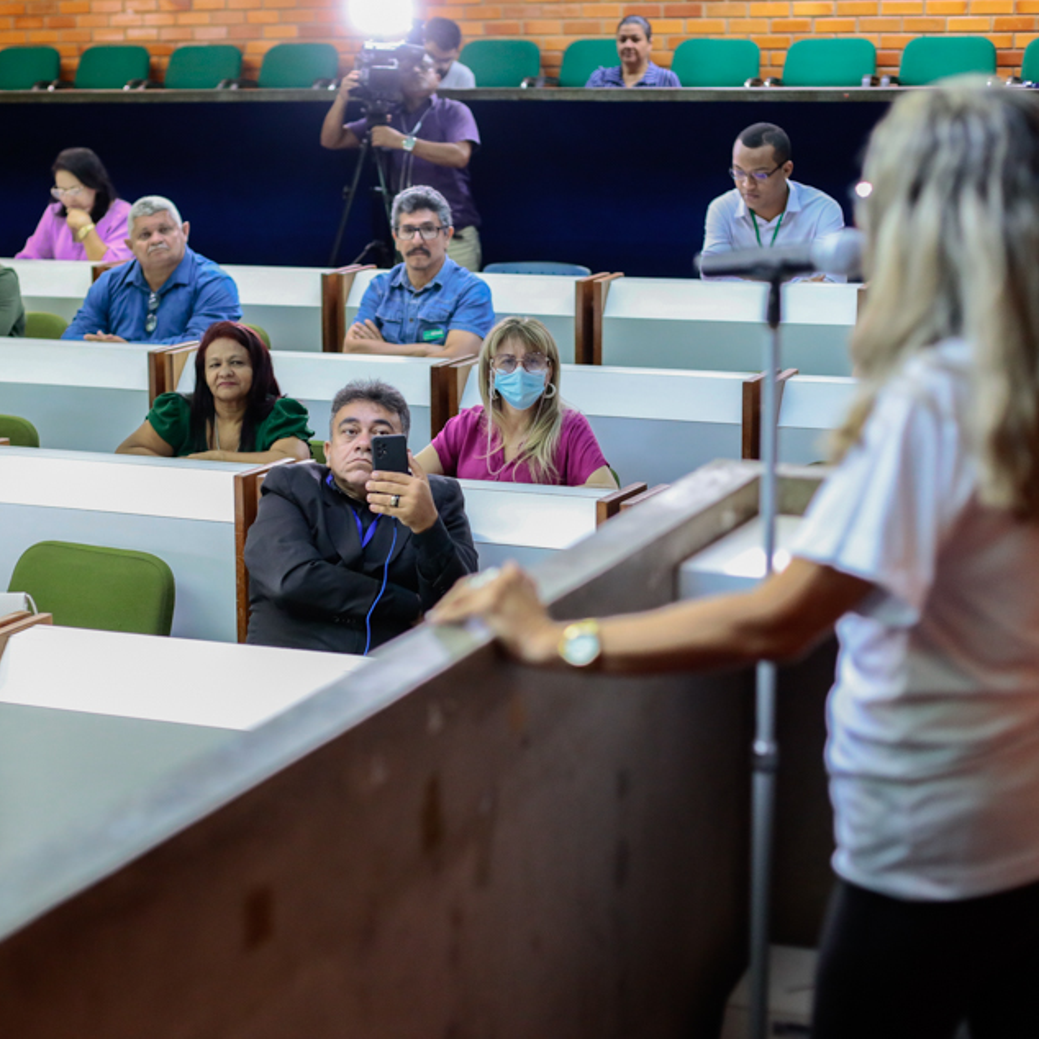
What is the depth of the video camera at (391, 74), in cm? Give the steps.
Endpoints: (406, 43), (370, 116)
Physical span ≈ 31.8 cm
Apparent span = √((406 - 370)² + (116 - 43)²) = 81 px
Focal length ≈ 1580 px
Depth = focal length · physical span / apparent span = 1580 · 31.8 / 81 = 620.3 cm
